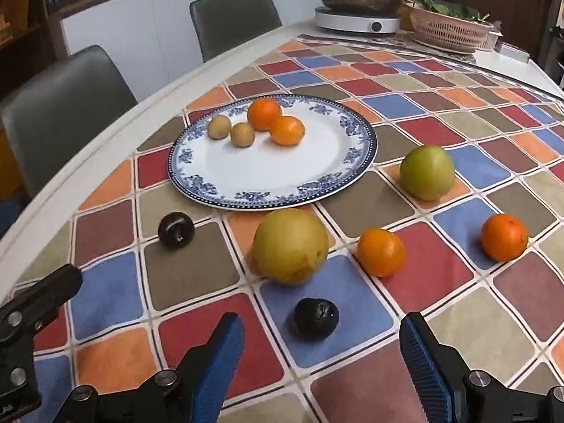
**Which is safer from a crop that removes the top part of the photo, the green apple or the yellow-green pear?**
the yellow-green pear

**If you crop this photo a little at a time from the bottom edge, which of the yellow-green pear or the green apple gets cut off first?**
the yellow-green pear

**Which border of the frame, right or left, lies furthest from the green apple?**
left

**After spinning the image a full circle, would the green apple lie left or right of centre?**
right

